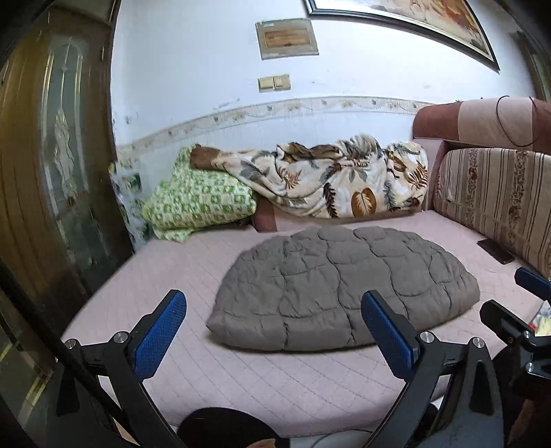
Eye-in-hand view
the surface at column 325, row 256 to the surface at column 311, row 210 straight line - 45.6 cm
the surface at column 400, row 171 to the surface at column 267, row 199 straight line - 64.9 cm
the surface at column 164, row 330 to the surface at column 98, row 210 straight line - 122.5 cm
the surface at column 98, row 210 observed depth - 87.2 cm
distant one of the surface at column 267, row 199, the surface at column 164, row 330 - the surface at column 267, row 199
